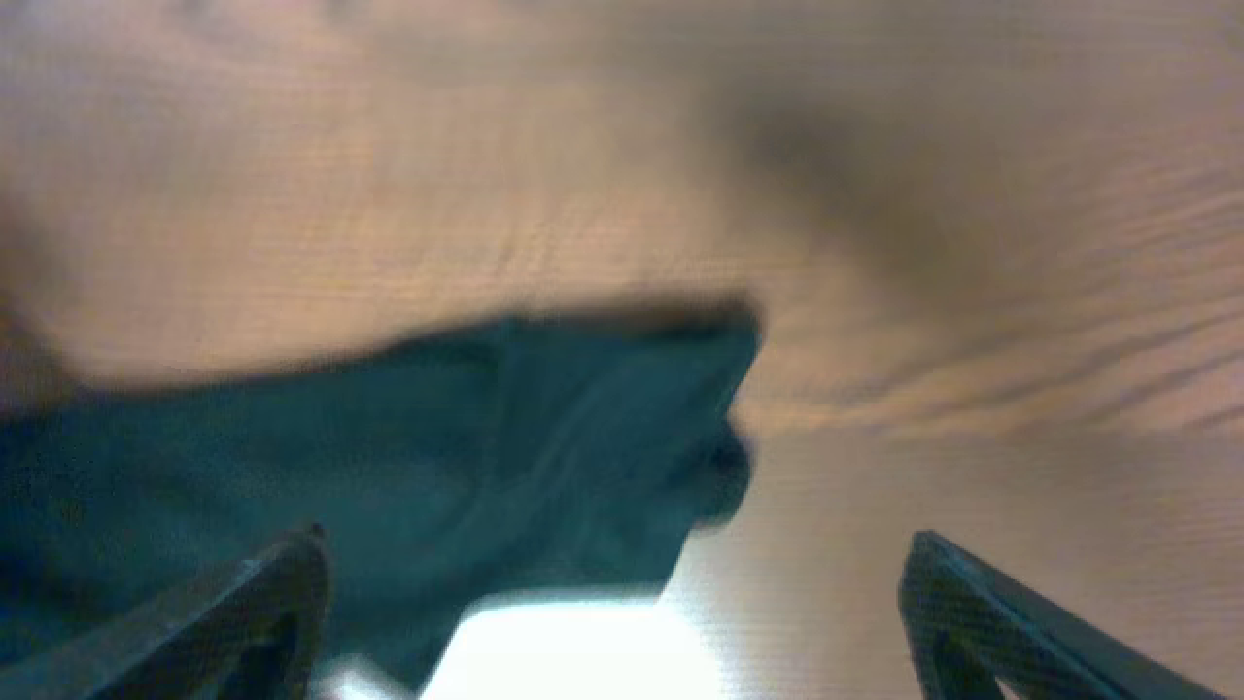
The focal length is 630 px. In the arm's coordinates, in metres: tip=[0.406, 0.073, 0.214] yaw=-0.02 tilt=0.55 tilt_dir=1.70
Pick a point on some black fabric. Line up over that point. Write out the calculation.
Black fabric: pixel (508, 457)
Spot straight below the gripper: (657, 467)
Offset right in the image ≈ -0.076 m
Offset up in the image ≈ 0.004 m
Image right, in the arm's axes = (cos(yaw), sin(yaw)) = (cos(-0.02), sin(-0.02)) = (1.000, -0.020)
Image up, in the arm's axes = (-sin(yaw), cos(yaw)) = (0.020, 1.000)
Move = offset right × image right + offset up × image up = -0.076 × (1.000, -0.020) + 0.004 × (0.020, 1.000) = (-0.076, 0.006) m
Goal = tip + move = (0.406, 0.073) + (-0.076, 0.006) = (0.330, 0.079) m
Length of the move = √((-0.076)² + 0.006²) = 0.076 m
Lined up before moving (within 0.02 m)? 0.076 ≥ 0.02, so no
